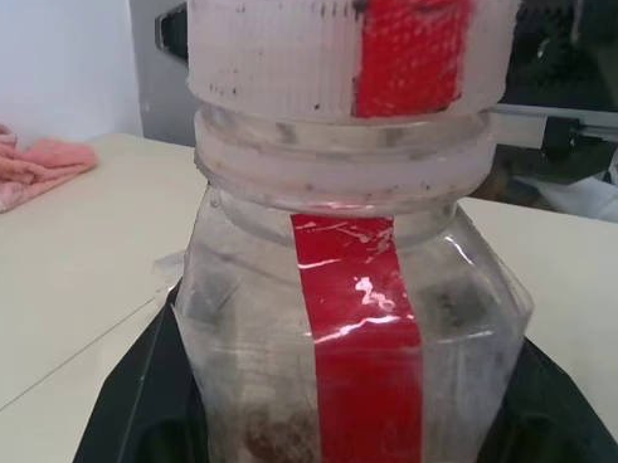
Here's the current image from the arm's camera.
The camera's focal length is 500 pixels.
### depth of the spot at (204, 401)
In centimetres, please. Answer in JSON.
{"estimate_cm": 6.2}

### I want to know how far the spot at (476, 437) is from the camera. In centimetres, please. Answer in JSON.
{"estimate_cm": 6.4}

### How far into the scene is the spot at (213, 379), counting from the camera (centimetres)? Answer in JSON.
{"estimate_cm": 6.1}

